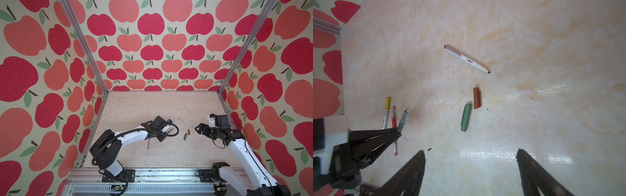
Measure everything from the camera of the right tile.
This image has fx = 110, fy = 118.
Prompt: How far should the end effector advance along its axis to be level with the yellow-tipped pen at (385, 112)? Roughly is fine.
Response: 0.25m

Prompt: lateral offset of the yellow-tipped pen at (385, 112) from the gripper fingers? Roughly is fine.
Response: 0.29m to the left

